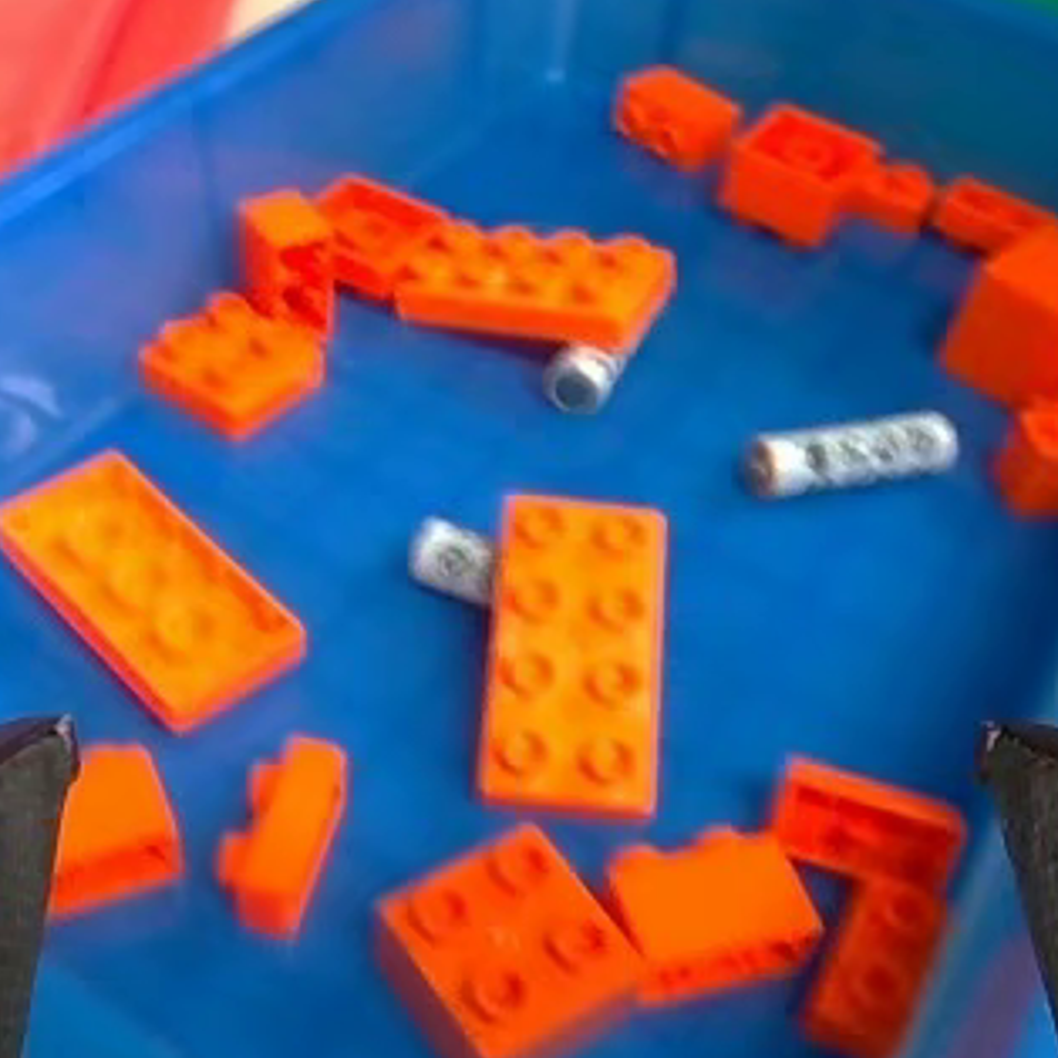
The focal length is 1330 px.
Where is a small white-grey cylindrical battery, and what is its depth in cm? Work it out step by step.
Pixel: (897, 446)
Opposite edges: (744, 470), (955, 440)
Span in pixels = √((955 - 744)² + (470 - 440)²) = 213 px
Real span ≈ 4.9 cm
Distance from the camera = focal length · real span / span in pixels = 1330 · 4.9 / 213 = 30.6 cm
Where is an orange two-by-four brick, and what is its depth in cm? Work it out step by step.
Pixel: (133, 574)
Opposite edges: (87, 643), (201, 529)
Span in pixels = √((201 - 87)² + (643 - 529)²) = 161 px
Real span ≈ 3.2 cm
Distance from the camera = focal length · real span / span in pixels = 1330 · 3.2 / 161 = 26.4 cm
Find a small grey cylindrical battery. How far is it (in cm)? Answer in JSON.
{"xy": [584, 372], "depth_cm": 29.9}
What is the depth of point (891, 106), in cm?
36.4
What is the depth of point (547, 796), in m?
0.234
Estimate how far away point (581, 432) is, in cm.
30.5
